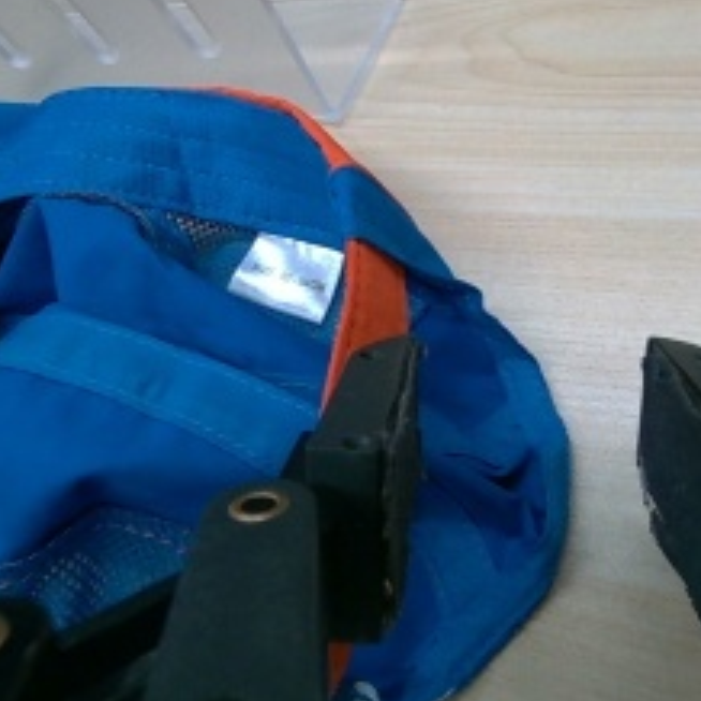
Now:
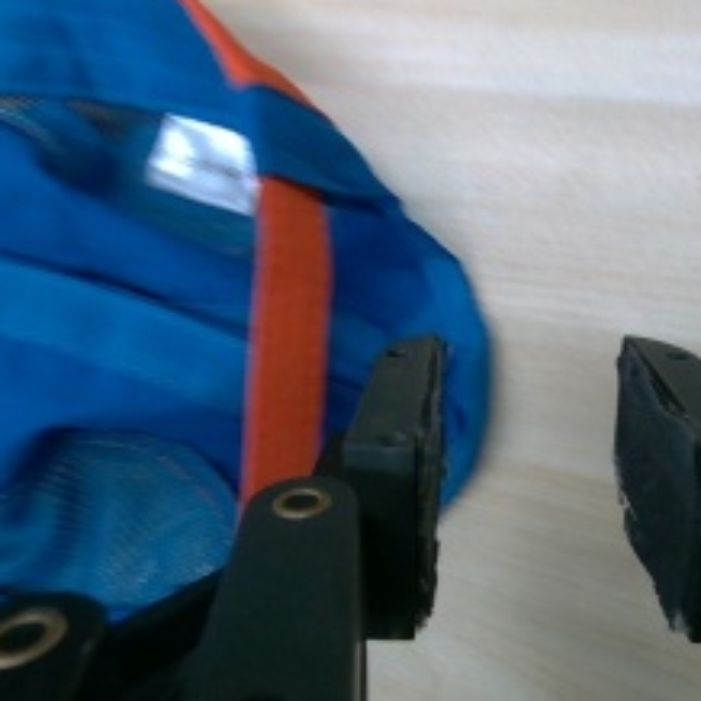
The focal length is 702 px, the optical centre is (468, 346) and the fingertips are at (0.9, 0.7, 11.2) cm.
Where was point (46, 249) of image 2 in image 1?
[127, 314]
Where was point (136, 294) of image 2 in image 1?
[209, 357]
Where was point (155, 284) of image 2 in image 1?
[231, 351]
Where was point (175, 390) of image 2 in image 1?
[231, 448]
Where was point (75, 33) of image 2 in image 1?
[187, 153]
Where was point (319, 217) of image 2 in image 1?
[400, 290]
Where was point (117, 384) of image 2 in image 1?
[169, 438]
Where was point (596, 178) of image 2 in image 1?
[678, 288]
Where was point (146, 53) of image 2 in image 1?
[249, 173]
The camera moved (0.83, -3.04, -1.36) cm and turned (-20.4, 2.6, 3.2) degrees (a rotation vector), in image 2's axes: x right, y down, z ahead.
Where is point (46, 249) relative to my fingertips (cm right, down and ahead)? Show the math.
In image 1: (127, 314)
Lens distortion: small
Corrected for the turn = (127, 314) rotated by (20.4, -2.6, -3.2) degrees = (48, 67)
Shift in y = 67 - 249 = -182 px
Pixels from centre = 67 - 346 = -279 px
Depth = (focal length * move down - pixels from centre * move ahead) / shift = (702 * (-3.04) - (-279) * (-1.36)) / (-182) = (-2134.08 - 379.44) / (-182) = -2513.52 / (-182) = 13.8 cm
Right of the camera = (x - centre x) * depth / focal length = (46 - 468) * 13.8 / 702 = -8.3 cm
Down from the camera = (y - centre y) * depth / focal length = (249 - 346) * 13.8 / 702 = -1.9 cm
From the fingertips = (right, down, depth) - fingertips = (-8.3, -1.9, 13.8) - (0.9, 0.7, 11.2) = (-9.2, -2.6, 2.6) cm
Is that point where the fingertips would close? no
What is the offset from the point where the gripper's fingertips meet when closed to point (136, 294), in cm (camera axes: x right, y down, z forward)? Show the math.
In image 1: (209, 357)
Lens distortion: small
Corrected for the turn = (209, 357) rotated by (20.4, -2.6, -3.2) degrees = (150, 112)
Shift in y = 112 - 294 = -182 px
Pixels from centre = 112 - 346 = -234 px
Depth = (focal length * move down - pixels from centre * move ahead) / shift = (702 * (-3.04) - (-234) * (-1.36)) / (-182) = (-2134.08 - 318.24) / (-182) = -2452.32 / (-182) = 13.5 cm
Right of the camera = (x - centre x) * depth / focal length = (136 - 468) * 13.5 / 702 = -6.4 cm
Down from the camera = (y - centre y) * depth / focal length = (294 - 346) * 13.5 / 702 = -1.0 cm
From the fingertips = (right, down, depth) - fingertips = (-6.4, -1.0, 13.5) - (0.9, 0.7, 11.2) = (-7.3, -1.7, 2.3) cm
Is that point where the fingertips would close? no
